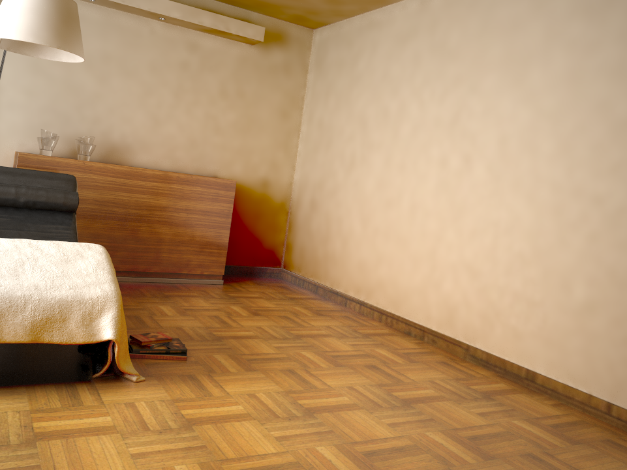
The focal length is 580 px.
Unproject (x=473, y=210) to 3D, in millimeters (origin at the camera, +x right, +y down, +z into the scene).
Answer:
(1008, -158, 3639)

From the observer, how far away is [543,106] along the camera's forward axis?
3226mm

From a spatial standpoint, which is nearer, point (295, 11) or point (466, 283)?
point (466, 283)

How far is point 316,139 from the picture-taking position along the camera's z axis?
5.35m

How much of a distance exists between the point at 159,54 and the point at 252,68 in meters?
0.88

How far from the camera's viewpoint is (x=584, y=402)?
2.95m

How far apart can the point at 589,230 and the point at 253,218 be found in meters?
3.22

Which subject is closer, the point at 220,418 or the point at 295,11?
the point at 220,418

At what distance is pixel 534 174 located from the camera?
10.7 ft

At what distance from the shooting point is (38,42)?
101 inches

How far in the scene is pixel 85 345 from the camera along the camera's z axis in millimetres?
2720

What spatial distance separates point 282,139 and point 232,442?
3.82m

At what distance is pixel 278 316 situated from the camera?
161 inches

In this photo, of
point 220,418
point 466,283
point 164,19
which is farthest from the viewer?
point 164,19

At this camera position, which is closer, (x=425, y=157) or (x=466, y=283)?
(x=466, y=283)

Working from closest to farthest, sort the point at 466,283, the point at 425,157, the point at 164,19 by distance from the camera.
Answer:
1. the point at 466,283
2. the point at 425,157
3. the point at 164,19

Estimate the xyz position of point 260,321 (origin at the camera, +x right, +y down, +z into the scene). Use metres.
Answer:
(-0.35, 0.57, 3.88)

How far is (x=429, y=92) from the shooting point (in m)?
4.05

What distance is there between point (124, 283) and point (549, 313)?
3.04m

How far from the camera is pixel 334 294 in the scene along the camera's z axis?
4906mm

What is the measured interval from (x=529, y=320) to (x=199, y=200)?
2713 millimetres

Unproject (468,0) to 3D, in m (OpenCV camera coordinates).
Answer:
(1.05, -1.58, 3.77)

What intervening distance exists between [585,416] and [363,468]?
142cm
